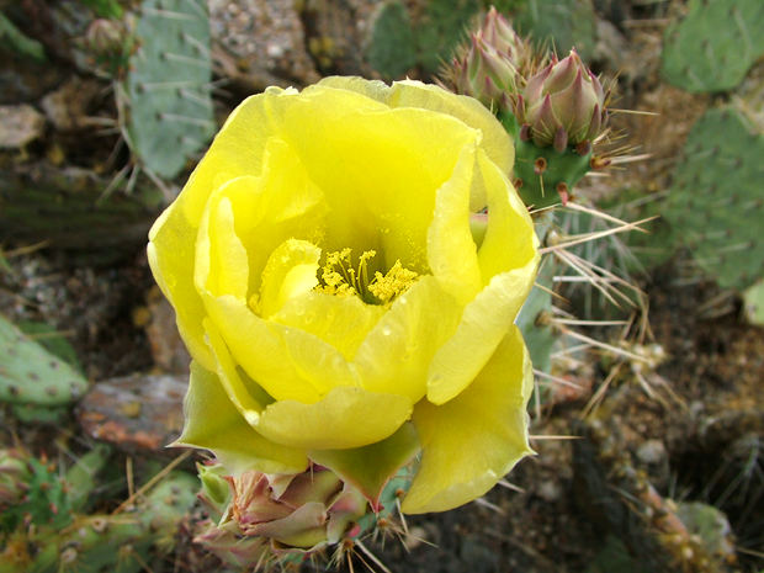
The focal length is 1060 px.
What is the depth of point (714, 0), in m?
0.404
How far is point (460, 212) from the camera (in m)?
0.180
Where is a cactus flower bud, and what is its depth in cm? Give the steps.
Position in the image: (279, 512)
Endpoints: (197, 536), (367, 505)
Apparent size = √((367 - 197)² + (536 - 505)²) = 173 px
Physical size ≈ 3.3 cm
Depth = focal length · physical size / apparent size = 1060 · 3.3 / 173 = 20.2 cm
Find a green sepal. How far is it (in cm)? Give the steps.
Position in the image: (229, 430)
Endpoints: (186, 394), (297, 472)
Apparent size = √((297 - 186)² + (472 - 394)²) = 136 px
Physical size ≈ 2.4 cm
Depth = focal length · physical size / apparent size = 1060 · 2.4 / 136 = 18.7 cm
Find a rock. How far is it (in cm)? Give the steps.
Position in the image: (134, 412)
Endpoints: (77, 417), (181, 408)
Apparent size = √((181 - 77)² + (417 - 408)²) = 104 px
Physical size ≈ 3.4 cm
Depth = focal length · physical size / apparent size = 1060 · 3.4 / 104 = 34.7 cm
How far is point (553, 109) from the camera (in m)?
0.220
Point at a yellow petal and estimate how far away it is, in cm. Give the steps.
Position in the image: (192, 202)
Endpoints: (180, 333), (254, 96)
Apparent size = √((254 - 180)² + (333 - 96)²) = 248 px
Physical size ≈ 4.5 cm
Depth = focal length · physical size / apparent size = 1060 · 4.5 / 248 = 19.2 cm
